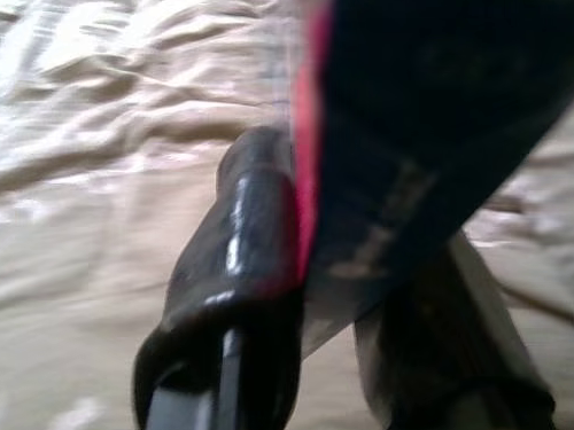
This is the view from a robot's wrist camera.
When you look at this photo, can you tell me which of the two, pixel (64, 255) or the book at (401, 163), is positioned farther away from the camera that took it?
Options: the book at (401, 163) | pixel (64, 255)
pixel (64, 255)

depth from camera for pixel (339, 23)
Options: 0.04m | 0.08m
0.04m

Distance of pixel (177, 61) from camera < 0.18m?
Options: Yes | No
No

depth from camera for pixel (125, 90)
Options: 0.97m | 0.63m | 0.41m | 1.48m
0.41m

